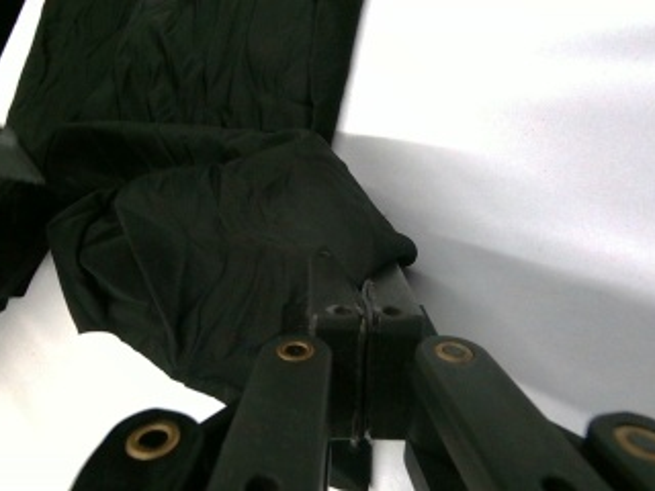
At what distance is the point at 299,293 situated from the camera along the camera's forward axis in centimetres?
13.5

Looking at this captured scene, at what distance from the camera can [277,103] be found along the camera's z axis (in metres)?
0.189

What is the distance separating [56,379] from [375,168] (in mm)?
194

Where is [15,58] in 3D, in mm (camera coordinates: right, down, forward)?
(-328, -197, 444)

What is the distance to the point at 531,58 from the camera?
0.431ft

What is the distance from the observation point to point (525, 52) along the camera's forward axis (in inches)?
5.24

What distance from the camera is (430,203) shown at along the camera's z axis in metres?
0.139

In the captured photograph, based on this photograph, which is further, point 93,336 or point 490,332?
point 93,336

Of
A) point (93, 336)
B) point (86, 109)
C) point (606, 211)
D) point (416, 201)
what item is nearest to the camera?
point (606, 211)

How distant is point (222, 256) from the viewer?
0.165 metres

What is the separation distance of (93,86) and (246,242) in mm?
212

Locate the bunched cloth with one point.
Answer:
(220, 254)

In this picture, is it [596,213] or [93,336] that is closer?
[596,213]

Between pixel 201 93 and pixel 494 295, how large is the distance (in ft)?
0.561

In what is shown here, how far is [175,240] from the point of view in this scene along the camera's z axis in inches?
6.88

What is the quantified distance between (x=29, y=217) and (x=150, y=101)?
10.8 cm

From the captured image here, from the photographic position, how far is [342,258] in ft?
0.373

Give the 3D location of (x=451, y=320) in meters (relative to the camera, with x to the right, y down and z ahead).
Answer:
(0.034, 0.021, 0.126)
